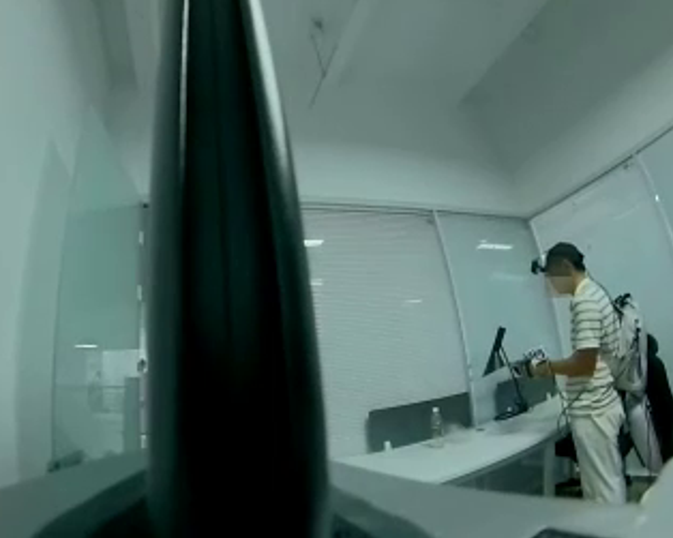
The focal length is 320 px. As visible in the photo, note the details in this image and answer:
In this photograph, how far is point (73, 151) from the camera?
1.150 m

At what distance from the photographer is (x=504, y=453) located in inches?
58.14

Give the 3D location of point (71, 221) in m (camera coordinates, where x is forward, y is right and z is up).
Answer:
(0.743, -0.772, 0.154)

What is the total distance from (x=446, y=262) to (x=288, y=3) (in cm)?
215.2

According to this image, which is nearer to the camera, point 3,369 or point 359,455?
point 3,369

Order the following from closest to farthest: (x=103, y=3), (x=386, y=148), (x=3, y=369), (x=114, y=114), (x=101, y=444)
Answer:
(x=3, y=369) < (x=101, y=444) < (x=103, y=3) < (x=114, y=114) < (x=386, y=148)

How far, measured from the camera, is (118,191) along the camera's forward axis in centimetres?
123.9

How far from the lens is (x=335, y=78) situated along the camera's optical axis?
2447 millimetres

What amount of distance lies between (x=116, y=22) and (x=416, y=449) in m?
3.223

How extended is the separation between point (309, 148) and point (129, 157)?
1.273 m

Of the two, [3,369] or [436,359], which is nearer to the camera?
[3,369]

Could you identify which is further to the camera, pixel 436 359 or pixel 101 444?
pixel 436 359

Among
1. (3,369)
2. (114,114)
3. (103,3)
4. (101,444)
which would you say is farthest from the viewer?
(114,114)

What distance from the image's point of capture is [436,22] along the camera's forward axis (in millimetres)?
2314

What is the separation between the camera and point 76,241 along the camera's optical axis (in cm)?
76.9

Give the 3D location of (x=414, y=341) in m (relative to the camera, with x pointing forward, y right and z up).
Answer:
(2.159, 0.519, -0.466)

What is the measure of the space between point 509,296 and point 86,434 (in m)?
2.937

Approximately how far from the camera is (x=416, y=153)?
108.76 inches

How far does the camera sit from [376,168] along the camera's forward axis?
251.7 centimetres

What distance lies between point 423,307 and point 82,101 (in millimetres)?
2429

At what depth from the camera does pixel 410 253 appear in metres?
2.373

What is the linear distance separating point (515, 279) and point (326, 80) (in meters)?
2.229

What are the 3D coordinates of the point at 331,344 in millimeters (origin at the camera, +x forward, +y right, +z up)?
(1914, -21, -441)
